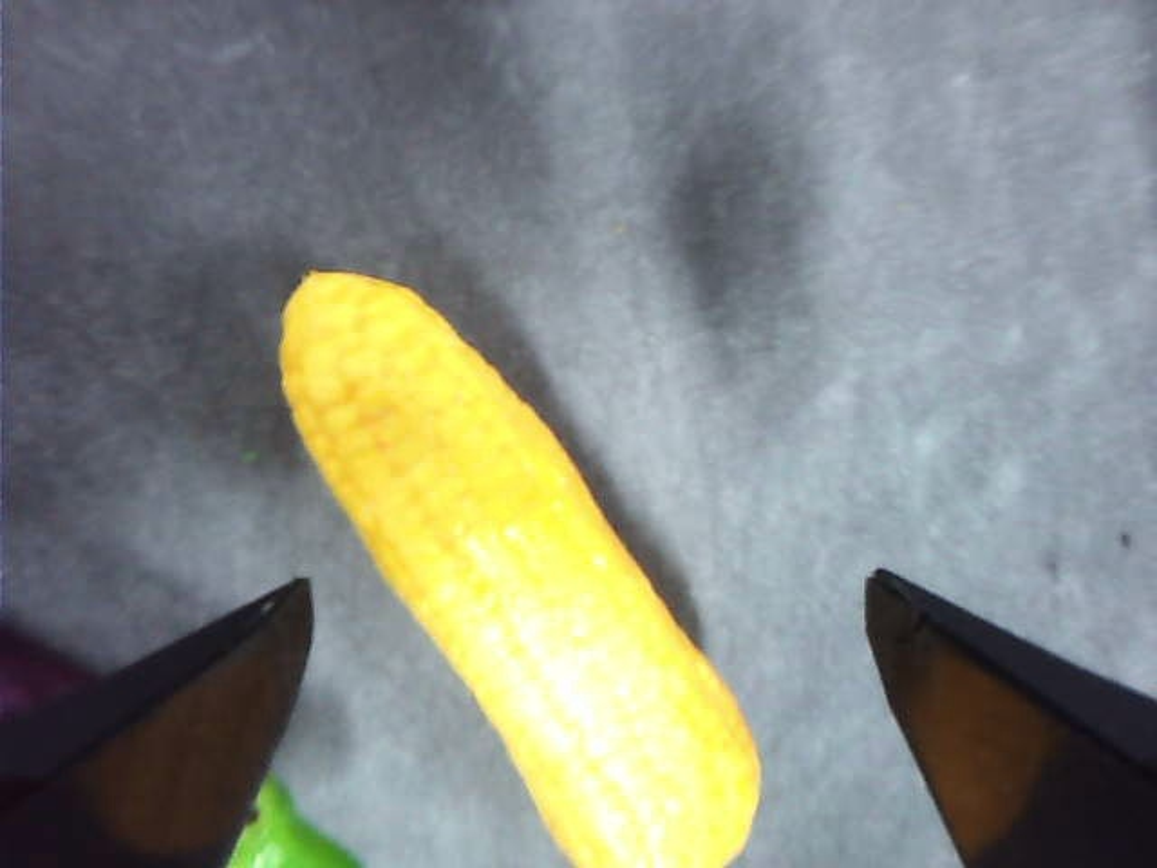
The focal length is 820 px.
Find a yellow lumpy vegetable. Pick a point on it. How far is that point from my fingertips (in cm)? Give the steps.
Where the fingertips would meet: at (591, 600), depth ≈ 13.3 cm
Yellow lumpy vegetable: at (479, 523), depth ≈ 13.9 cm
Ahead = object depth - fingertip depth = 13.9 - 13.3 = 0.6 cm
Right of the fingertips ≈ -1.9 cm
Down from the fingertips ≈ -1.2 cm
Straight-line distance = √(ahead² + right² + down²) = √(0.6² + (-1.9)² + (-1.2)²) = 2.3 cm
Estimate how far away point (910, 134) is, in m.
0.191
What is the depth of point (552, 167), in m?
0.170
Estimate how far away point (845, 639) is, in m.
0.204
